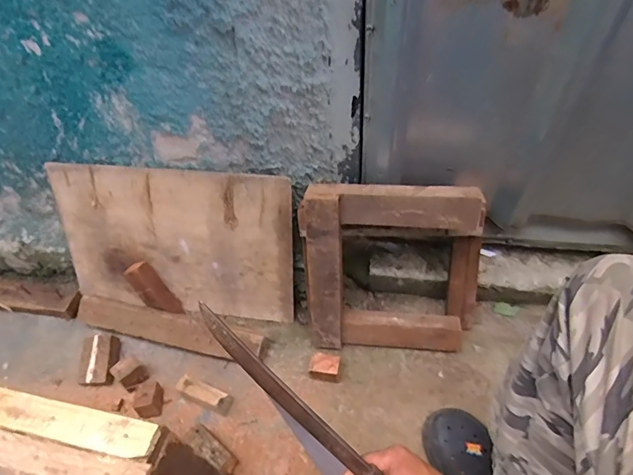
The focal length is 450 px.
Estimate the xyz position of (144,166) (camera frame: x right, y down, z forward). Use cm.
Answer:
(-33.8, -13.9, 89.4)

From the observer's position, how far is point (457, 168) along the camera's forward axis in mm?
817

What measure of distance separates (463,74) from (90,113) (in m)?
0.636

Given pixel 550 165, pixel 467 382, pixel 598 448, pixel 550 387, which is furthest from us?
pixel 467 382

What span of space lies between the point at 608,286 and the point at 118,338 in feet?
2.959

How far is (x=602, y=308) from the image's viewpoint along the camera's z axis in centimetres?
44.7

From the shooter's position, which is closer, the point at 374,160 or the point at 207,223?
the point at 374,160

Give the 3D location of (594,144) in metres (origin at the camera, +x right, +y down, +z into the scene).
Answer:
(0.431, -0.144, 0.704)

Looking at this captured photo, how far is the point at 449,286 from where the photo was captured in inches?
36.71

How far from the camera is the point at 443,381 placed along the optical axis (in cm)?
88.4

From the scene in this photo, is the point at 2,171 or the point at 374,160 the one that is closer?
the point at 374,160

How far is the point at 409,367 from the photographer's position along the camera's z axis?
909 mm

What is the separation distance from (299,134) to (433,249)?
41.0 cm

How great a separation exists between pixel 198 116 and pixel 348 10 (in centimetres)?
32.1

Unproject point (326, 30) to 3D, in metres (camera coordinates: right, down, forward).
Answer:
(0.014, -0.286, 0.628)

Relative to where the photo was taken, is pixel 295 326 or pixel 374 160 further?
pixel 295 326

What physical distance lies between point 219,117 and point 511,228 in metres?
0.596

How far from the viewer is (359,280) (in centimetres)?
99.7

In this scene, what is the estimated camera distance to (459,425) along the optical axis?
0.767 meters

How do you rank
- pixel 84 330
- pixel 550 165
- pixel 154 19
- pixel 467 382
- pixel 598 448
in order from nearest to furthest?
1. pixel 598 448
2. pixel 154 19
3. pixel 550 165
4. pixel 467 382
5. pixel 84 330

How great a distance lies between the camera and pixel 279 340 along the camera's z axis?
37.82 inches

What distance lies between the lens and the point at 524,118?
688 millimetres

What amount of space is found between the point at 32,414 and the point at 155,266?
0.526m
